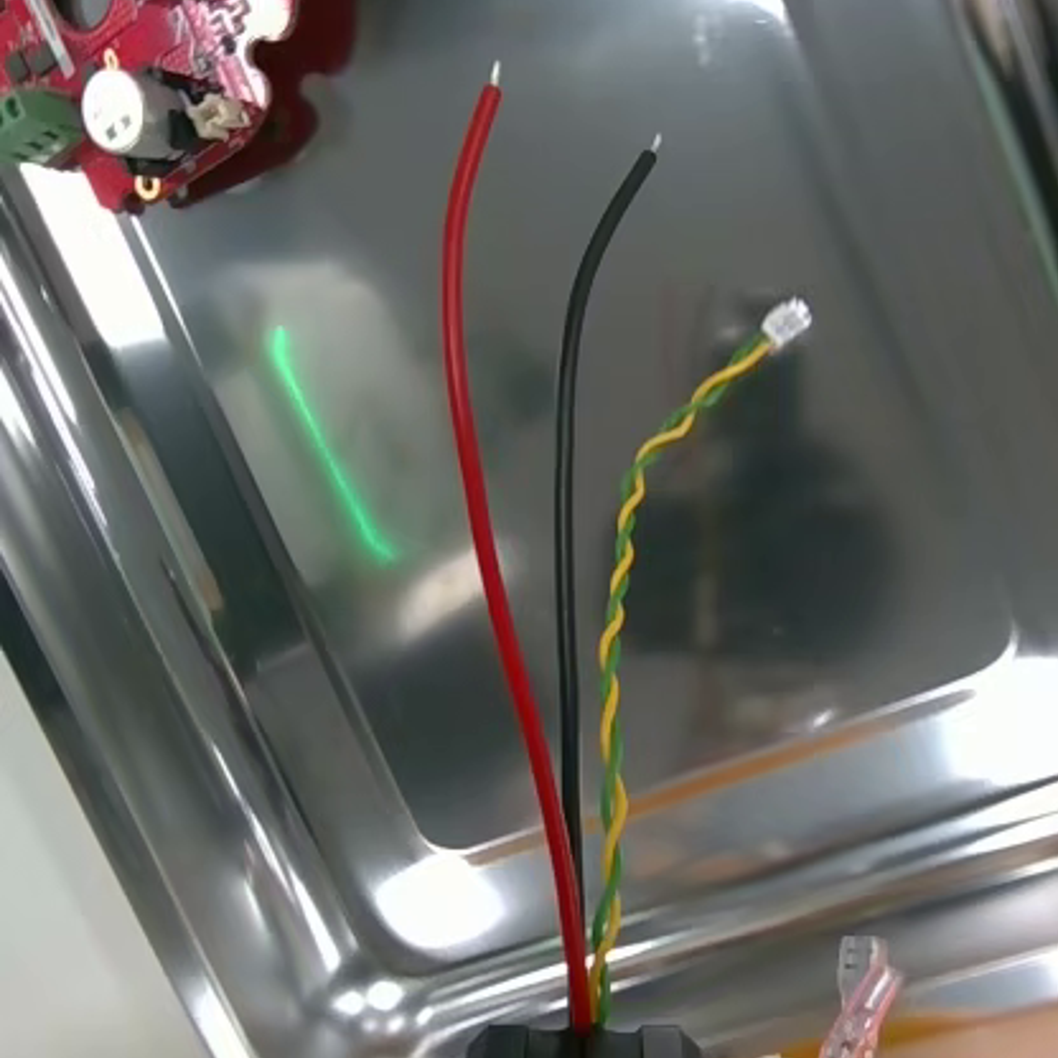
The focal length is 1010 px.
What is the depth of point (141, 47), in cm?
20.3
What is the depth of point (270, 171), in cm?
21.6
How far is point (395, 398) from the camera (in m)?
0.221
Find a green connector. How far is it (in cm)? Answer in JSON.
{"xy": [49, 138], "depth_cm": 21.0}
